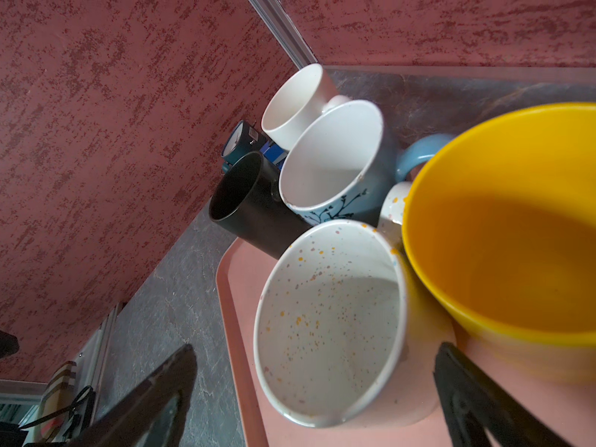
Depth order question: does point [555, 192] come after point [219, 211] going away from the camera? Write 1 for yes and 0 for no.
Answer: 0
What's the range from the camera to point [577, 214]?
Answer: 109 millimeters.
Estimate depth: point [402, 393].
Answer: 99 millimeters.
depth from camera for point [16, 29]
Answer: 409 millimeters.
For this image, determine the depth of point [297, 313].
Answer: 165 millimeters.
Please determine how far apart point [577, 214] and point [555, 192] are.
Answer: 17 millimeters.
